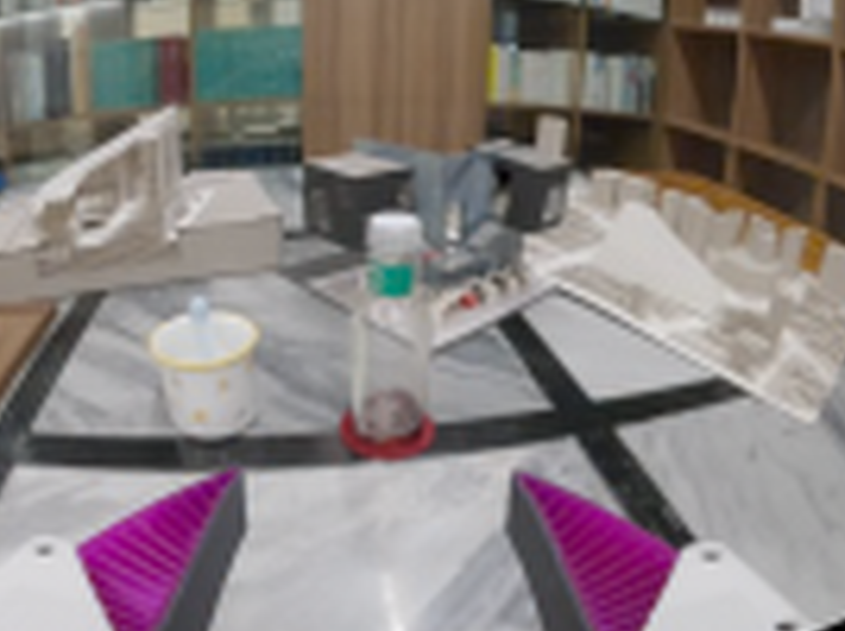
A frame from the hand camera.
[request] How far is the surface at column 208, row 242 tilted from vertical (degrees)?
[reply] 2
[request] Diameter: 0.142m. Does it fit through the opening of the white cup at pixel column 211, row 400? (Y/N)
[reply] N
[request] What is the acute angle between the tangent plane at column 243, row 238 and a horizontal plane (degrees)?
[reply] 87
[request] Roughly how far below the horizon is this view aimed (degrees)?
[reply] 28
